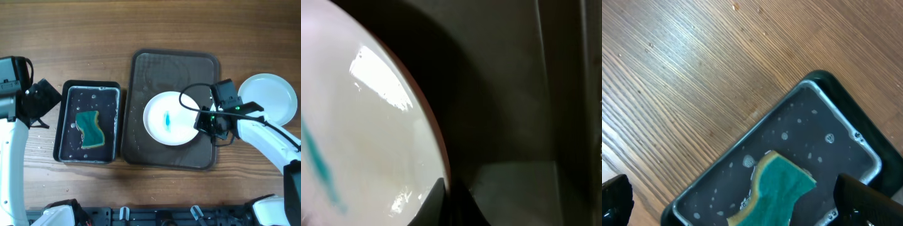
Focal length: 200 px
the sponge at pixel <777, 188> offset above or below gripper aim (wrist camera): down by 120 mm
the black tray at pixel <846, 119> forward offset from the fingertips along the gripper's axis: 175 mm
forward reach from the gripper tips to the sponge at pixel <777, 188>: 112 mm
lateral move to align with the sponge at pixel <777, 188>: right by 54 mm
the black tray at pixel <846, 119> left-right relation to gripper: right
